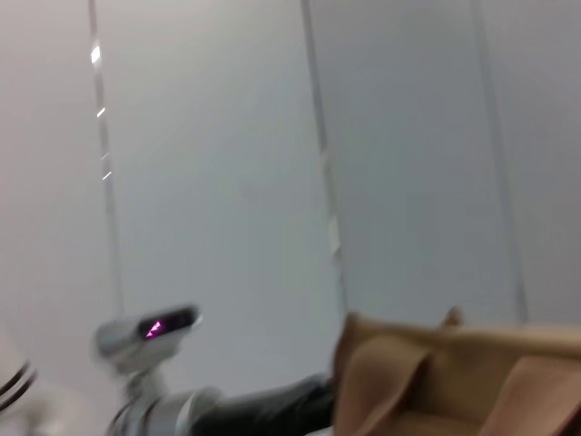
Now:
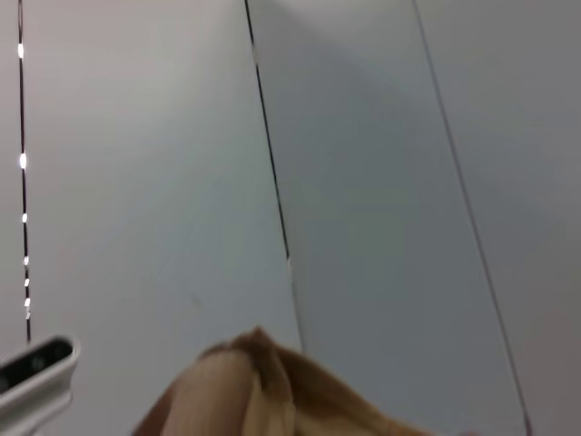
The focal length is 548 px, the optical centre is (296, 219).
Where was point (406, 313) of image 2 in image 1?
[421, 210]
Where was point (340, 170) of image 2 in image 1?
[370, 85]
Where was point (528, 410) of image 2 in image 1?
[516, 284]
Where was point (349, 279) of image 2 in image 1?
[373, 182]
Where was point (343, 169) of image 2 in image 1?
[372, 85]
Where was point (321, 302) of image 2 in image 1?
[347, 202]
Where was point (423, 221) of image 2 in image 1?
[442, 133]
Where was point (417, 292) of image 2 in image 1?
[432, 193]
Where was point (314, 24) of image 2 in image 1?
out of view
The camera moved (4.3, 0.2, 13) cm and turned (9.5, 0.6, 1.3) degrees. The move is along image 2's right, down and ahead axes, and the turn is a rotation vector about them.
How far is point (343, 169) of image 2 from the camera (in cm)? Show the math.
Match in image 1: (372, 85)
Lens distortion: small
Corrected for the turn = (372, 85) rotated by (-9.5, -0.6, -1.3) degrees = (362, 177)
Disparity in x = 362 - 343 = 19 px
Pixels from centre = 362 - 296 = 66 px
Depth = (focal length × move right - pixels from centre × move ahead) / disparity = (548 × 4.3 - 66 × 13) / 19 = (2356.4 - 858) / 19 = 1498.4 / 19 = 78.9 cm
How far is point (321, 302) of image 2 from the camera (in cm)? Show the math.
Match in image 1: (347, 202)
Lens distortion: small
Corrected for the turn = (347, 202) rotated by (-9.5, -0.6, -1.3) degrees = (342, 292)
Disparity in x = 342 - 321 = 21 px
Pixels from centre = 342 - 296 = 46 px
Depth = (focal length × move right - pixels from centre × move ahead) / disparity = (548 × 4.3 - 46 × 13) / 21 = (2356.4 - 598) / 21 = 1758.4 / 21 = 83.7 cm
